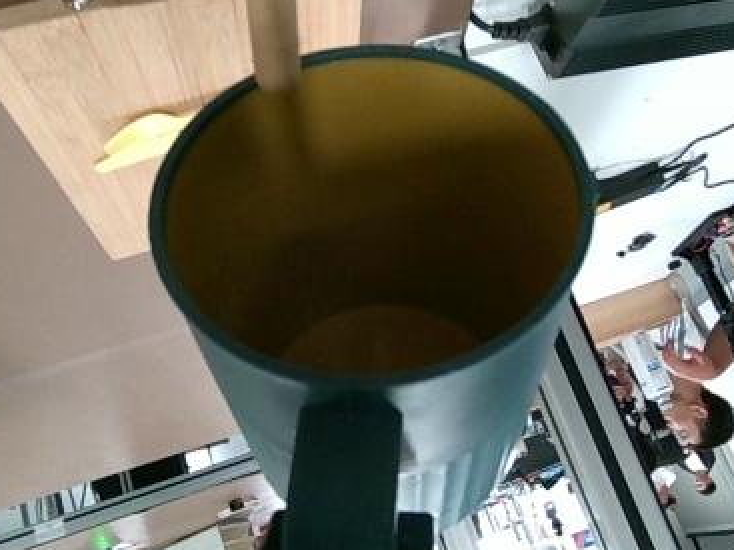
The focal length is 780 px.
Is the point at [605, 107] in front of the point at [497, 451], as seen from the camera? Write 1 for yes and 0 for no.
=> 0
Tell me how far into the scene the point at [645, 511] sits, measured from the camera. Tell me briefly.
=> Roughly 488 mm.
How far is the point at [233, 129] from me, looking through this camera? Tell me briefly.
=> 168 mm from the camera.
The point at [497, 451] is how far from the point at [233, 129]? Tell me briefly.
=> approx 90 mm
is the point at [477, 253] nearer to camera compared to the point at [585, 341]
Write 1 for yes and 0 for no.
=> 1
